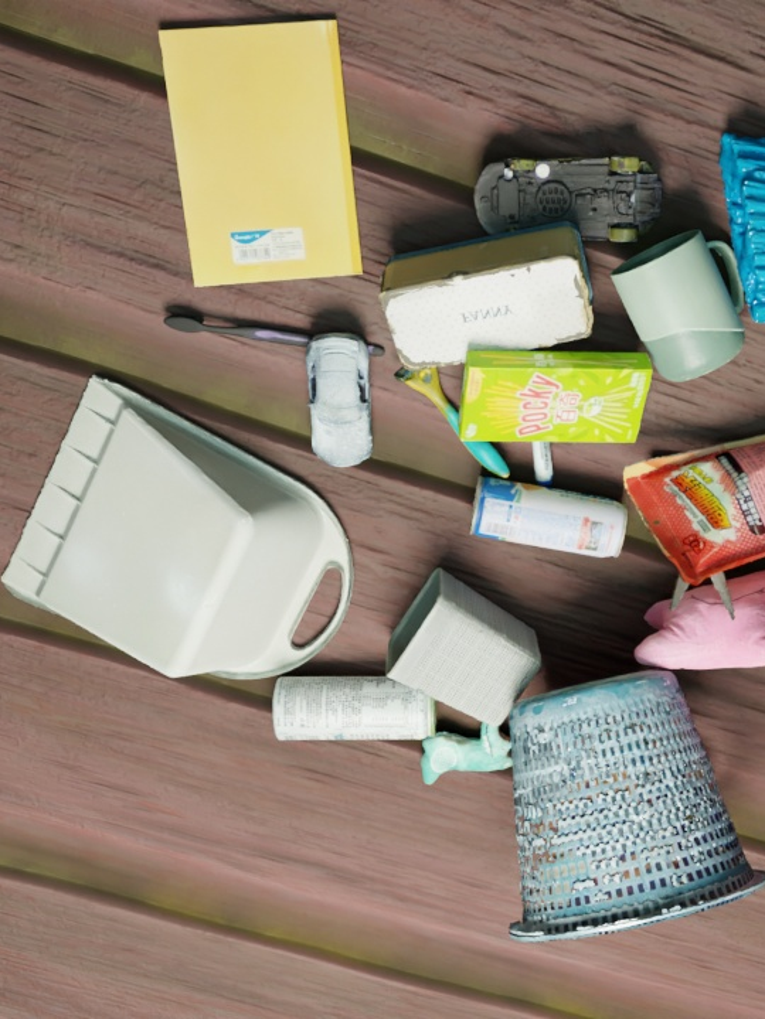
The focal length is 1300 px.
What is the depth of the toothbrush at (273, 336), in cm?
112.3
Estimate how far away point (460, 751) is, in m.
1.209
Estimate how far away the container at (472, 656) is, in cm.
117.0
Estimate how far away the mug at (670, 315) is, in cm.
109.9
